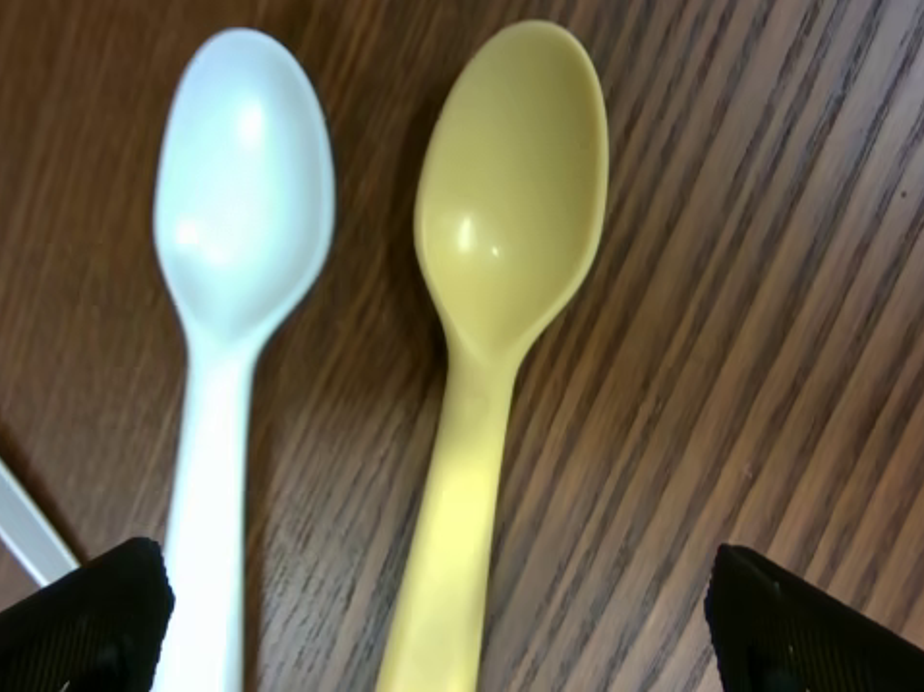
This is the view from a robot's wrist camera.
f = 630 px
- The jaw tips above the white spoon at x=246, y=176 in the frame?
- No
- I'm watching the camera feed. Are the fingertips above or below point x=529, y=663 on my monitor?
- Above
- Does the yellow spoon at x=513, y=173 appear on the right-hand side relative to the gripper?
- Yes
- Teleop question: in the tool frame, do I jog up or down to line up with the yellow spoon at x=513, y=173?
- Up
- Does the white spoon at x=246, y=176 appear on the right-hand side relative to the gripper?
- No
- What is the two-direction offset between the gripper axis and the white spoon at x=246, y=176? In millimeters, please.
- 34 millimetres to the left, 52 millimetres up
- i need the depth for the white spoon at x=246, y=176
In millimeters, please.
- Approximately 112 millimetres
